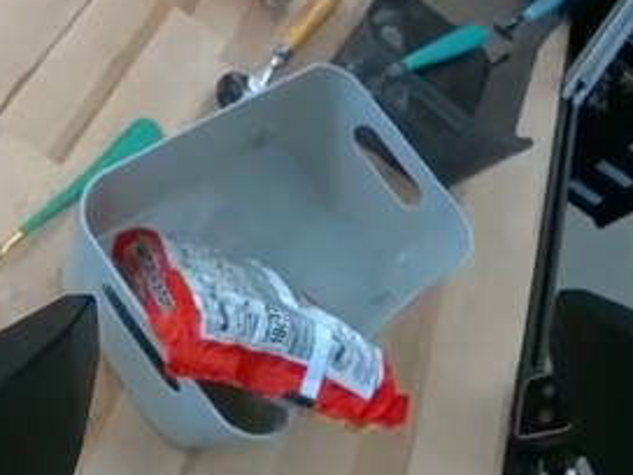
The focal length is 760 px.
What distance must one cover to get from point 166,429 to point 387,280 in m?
0.171

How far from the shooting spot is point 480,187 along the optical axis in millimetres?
572

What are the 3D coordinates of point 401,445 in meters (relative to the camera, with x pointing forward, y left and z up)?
(0.445, -0.047, -0.119)

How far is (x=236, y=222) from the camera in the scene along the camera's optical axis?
44.7 cm

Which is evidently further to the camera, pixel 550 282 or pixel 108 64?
pixel 550 282

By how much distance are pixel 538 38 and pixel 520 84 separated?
0.067 m

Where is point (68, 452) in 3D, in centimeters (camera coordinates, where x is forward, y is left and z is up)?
(9.4, 3.1, -2.7)

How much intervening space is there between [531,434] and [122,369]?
0.248 metres

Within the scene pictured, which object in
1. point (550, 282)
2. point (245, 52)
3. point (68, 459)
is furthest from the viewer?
point (550, 282)

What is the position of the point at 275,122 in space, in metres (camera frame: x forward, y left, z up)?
(0.450, 0.025, 0.070)

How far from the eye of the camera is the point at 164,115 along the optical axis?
0.455 metres

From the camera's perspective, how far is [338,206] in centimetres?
47.7

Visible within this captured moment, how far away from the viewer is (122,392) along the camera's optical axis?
0.375m

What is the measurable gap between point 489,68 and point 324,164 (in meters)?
0.209

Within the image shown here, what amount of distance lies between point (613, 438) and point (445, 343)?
1.316ft

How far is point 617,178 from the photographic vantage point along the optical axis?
0.853 metres

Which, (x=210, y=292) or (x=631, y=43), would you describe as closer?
(x=210, y=292)

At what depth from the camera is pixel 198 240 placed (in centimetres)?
42.9

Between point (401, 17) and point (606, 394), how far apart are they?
53.7cm

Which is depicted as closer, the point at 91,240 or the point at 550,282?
the point at 91,240

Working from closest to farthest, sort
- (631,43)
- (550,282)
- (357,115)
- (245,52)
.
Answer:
(357,115), (245,52), (550,282), (631,43)

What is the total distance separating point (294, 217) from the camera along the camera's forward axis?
468 mm

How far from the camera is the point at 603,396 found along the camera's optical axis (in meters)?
0.097
